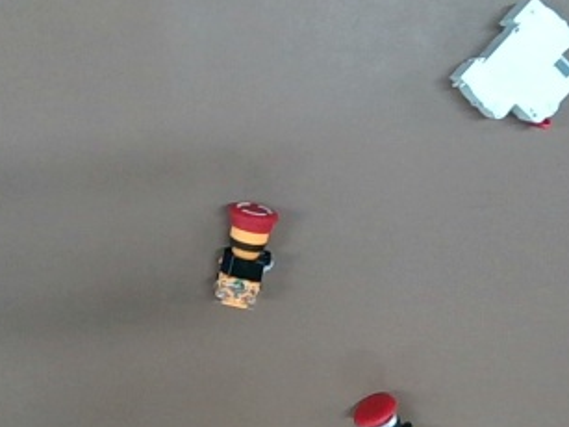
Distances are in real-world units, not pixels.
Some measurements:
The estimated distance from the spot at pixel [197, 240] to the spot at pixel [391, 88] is 7.5 in.
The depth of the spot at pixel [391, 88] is 21.7 in.
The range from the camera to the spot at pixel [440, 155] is 22.1 in.
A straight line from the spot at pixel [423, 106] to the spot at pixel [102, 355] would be 12.8 in long.
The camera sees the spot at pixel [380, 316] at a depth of 23.0 in.
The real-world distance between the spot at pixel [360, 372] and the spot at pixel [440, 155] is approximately 7.4 in.
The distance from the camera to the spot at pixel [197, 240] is 22.4 in.
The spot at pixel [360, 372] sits 23.3 in from the camera.
